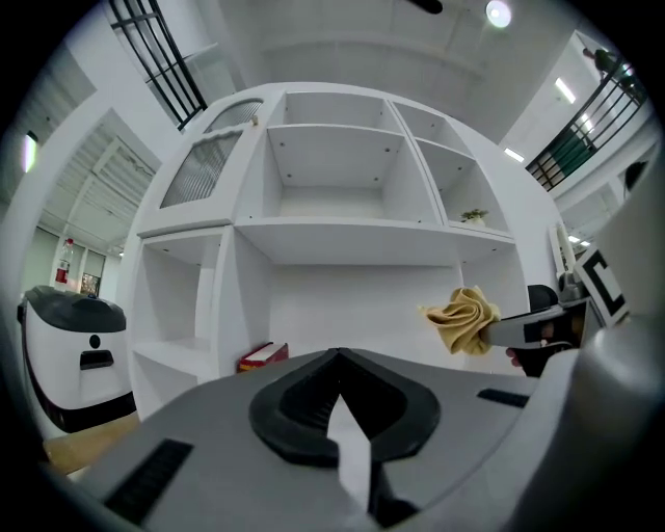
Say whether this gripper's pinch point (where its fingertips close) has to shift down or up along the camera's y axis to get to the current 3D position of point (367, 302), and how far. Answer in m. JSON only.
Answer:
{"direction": "down", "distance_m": 0.052}

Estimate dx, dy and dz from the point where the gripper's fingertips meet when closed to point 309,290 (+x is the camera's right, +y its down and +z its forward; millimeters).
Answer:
(-87, 12, 365)

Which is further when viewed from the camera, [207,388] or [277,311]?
[277,311]

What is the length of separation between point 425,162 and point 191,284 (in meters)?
0.75

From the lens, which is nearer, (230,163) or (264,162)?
(230,163)

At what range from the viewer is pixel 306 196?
0.55 meters

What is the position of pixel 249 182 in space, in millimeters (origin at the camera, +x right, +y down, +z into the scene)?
(-180, -184, 284)

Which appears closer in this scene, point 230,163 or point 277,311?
point 230,163

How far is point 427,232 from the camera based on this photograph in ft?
0.89

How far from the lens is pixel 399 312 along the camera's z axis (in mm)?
474

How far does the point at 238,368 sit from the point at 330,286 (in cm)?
32.6

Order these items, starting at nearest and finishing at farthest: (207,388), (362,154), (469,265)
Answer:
(207,388) → (362,154) → (469,265)

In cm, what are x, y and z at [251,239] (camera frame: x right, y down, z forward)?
(-16.8, -6.0, 29.4)

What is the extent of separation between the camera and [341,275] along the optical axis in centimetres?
49.1

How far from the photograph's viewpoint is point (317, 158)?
1.430ft

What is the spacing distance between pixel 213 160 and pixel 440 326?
0.55m

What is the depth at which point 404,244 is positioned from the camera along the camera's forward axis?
1.085 ft

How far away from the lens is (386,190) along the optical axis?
1.726 ft

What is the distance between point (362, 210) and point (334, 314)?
375mm

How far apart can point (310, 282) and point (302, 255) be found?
11.7 centimetres

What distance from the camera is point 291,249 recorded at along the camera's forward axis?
1.173 ft

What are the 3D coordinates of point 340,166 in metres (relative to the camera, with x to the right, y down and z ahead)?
(0.017, -0.343, 0.472)

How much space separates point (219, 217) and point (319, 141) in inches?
13.81

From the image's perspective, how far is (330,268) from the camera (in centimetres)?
49.3

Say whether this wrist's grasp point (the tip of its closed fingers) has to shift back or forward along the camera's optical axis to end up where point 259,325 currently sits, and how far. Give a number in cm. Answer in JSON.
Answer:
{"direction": "forward", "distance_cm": 22.9}

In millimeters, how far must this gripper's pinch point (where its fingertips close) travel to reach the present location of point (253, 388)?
70

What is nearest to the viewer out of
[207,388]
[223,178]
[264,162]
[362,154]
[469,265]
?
[207,388]
